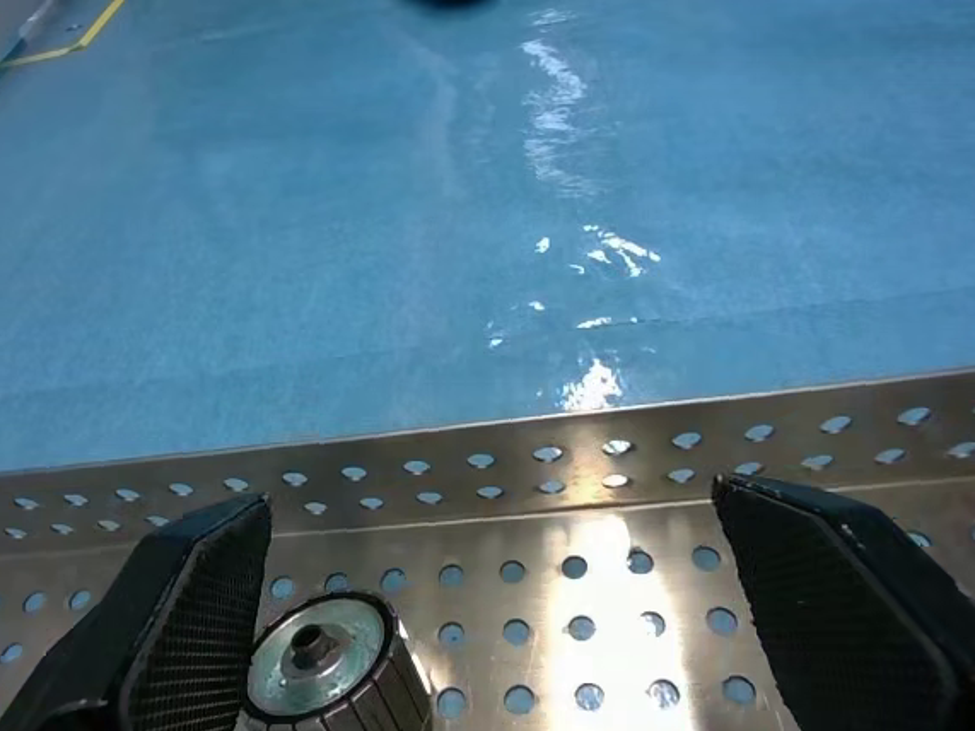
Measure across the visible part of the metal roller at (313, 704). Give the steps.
Actual size ≈ 3.3 cm
Opposite edges: (249, 730), (412, 664)
Apparent size = sqrt((412 - 249)^2 + (730 - 664)^2) = 176 px
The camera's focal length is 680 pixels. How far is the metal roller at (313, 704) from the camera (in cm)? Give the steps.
Depth = focal length * actual size / apparent size = 680 * 3.3 / 176 = 12.8 cm
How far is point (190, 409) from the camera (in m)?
0.213
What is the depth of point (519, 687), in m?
0.153
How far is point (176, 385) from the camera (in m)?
0.222
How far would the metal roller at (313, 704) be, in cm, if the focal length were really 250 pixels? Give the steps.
Depth = focal length * actual size / apparent size = 250 * 3.3 / 176 = 4.7 cm
